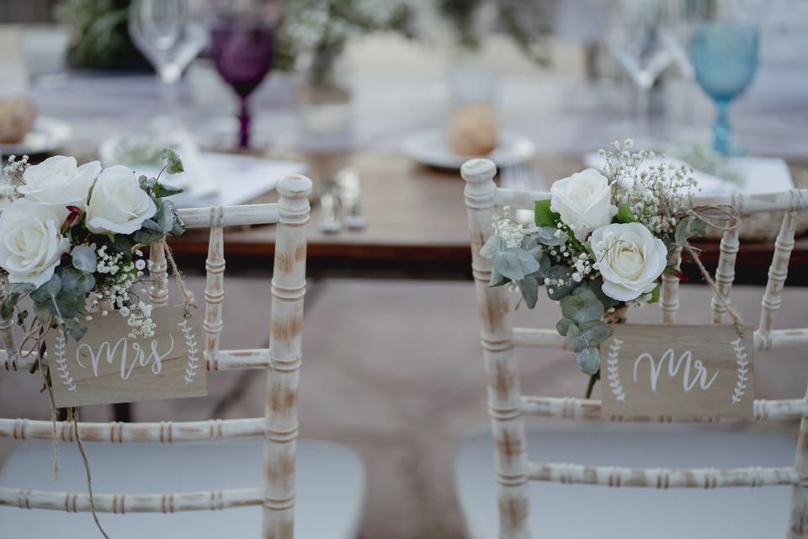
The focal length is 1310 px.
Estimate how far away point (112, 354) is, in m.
1.24
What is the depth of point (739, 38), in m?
1.73
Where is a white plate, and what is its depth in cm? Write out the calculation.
Pixel: (449, 159)
Endpoints: (402, 149), (535, 151)
Size in the image = sqrt((535 - 402)^2 + (151 - 149)^2) = 133 px
Real size ≈ 18.6 cm
Depth = focal length * real size / size in the image = 1310 * 18.6 / 133 = 183.2 cm
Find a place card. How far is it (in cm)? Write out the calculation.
Pixel: (128, 361)
Endpoints: (50, 370), (202, 351)
Size in the image = sqrt((202 - 50)^2 + (370 - 351)^2) = 153 px
Real size ≈ 14.5 cm
Depth = focal length * real size / size in the image = 1310 * 14.5 / 153 = 124.2 cm
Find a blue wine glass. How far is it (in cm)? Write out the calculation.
Pixel: (724, 68)
Endpoints: (722, 154), (725, 21)
Size in the image = sqrt((725 - 722)^2 + (154 - 21)^2) = 133 px
Real size ≈ 17.7 cm
Depth = focal length * real size / size in the image = 1310 * 17.7 / 133 = 174.3 cm
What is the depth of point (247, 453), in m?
1.57
